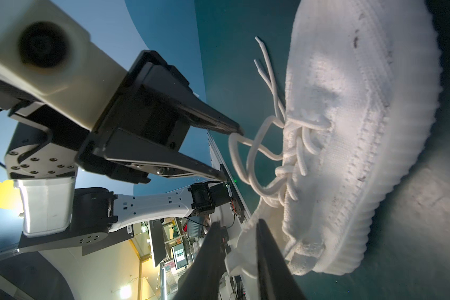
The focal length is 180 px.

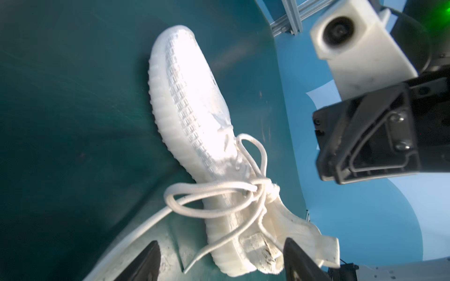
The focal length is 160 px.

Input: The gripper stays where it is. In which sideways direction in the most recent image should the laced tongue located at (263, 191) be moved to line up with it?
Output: left
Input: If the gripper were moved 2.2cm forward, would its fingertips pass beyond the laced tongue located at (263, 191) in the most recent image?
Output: No.
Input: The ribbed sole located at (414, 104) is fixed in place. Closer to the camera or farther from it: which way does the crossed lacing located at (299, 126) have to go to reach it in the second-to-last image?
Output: closer
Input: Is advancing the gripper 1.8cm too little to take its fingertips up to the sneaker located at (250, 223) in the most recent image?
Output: Yes.
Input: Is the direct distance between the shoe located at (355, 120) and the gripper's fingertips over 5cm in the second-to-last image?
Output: Yes.
